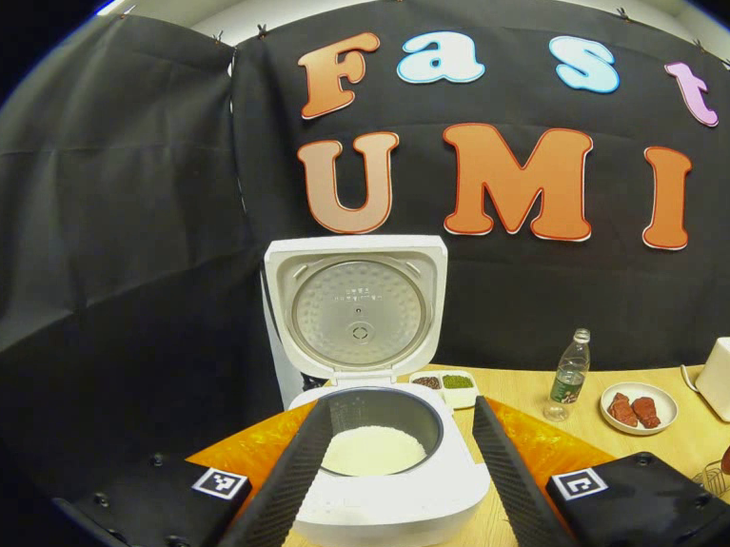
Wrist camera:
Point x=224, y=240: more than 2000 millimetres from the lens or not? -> No.
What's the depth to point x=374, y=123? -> Approximately 733 millimetres.
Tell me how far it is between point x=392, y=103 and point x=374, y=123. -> Approximately 81 millimetres.
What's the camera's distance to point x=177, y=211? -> Approximately 691 millimetres.
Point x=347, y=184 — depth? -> Approximately 825 millimetres.
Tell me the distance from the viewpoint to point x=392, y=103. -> Approximately 692 millimetres.
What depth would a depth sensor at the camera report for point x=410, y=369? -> Approximately 461 millimetres.
